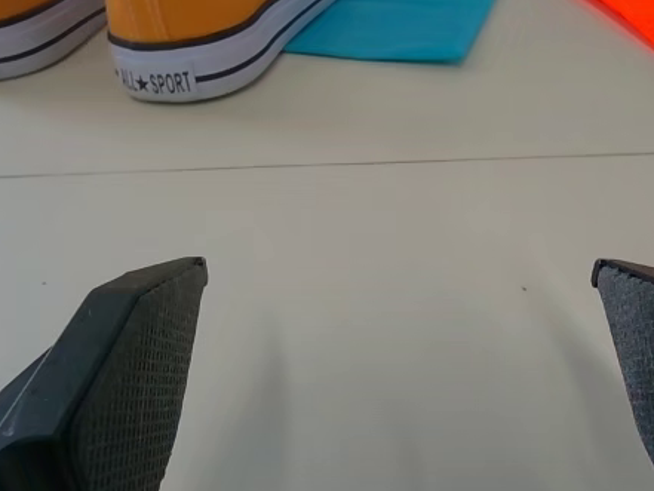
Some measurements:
how much behind the spot at column 433, row 472 is the spot at column 218, row 98
Report lengths in cm. A rough figure will do. Don't use digits. -> sixteen centimetres
how much behind the spot at column 122, row 396 is the spot at column 487, row 362
Report lengths in cm. A rough figure will do. Don't use digits. -> eight centimetres
how much behind the spot at column 196, row 282 is the spot at column 110, row 86
Report lengths in cm. A rough figure will do. Don't use digits. -> twenty-one centimetres
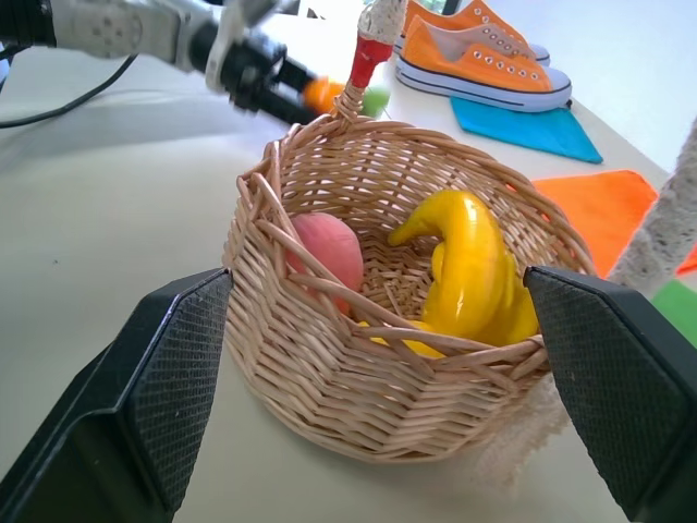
how much behind the spot at column 196, row 333 is the spot at column 377, row 493
Report lengths in cm. A rough figure will do. Don't use digits. -> fourteen centimetres
how much behind the spot at column 173, row 289 is the spot at column 503, row 136
Report lengths in cm. A rough figure will do. Don't use digits. -> fifty centimetres
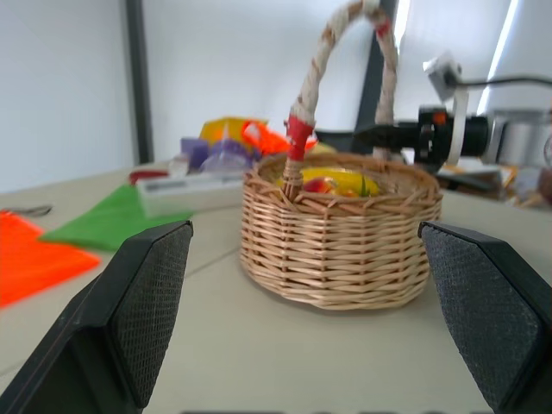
how much behind the spot at column 321, row 53 is the spot at column 454, row 136
Report lengths in cm. A rough figure will do. Don't use digits. -> twelve centimetres
